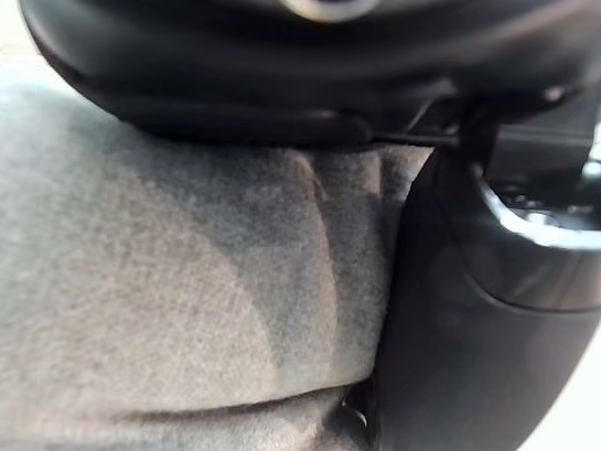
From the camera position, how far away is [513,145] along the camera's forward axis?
4.9cm

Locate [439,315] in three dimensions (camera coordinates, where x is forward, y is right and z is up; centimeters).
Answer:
(5.4, 2.4, -1.6)

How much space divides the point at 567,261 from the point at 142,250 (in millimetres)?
65

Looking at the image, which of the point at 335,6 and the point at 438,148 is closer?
the point at 335,6

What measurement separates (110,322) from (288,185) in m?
0.037

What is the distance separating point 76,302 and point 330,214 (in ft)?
0.144

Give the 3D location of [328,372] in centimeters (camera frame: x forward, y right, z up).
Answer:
(6.5, 0.6, -3.0)

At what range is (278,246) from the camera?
0.061 m

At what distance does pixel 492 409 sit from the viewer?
5.6cm

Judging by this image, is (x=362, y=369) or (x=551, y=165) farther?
(x=362, y=369)

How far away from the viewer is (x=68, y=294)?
0.175 feet

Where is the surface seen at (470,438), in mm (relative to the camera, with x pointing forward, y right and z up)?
(61, 35, -43)

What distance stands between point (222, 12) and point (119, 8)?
0.041 ft

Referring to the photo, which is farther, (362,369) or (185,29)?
(362,369)

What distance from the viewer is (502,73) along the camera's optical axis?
0.154ft

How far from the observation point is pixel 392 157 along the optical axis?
0.223 ft

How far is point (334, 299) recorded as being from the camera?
0.063 metres

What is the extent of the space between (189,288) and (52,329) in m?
0.020

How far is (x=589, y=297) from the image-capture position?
45 mm

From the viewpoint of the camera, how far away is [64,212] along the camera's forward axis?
0.054 m

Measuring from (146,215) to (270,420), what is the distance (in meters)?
0.047
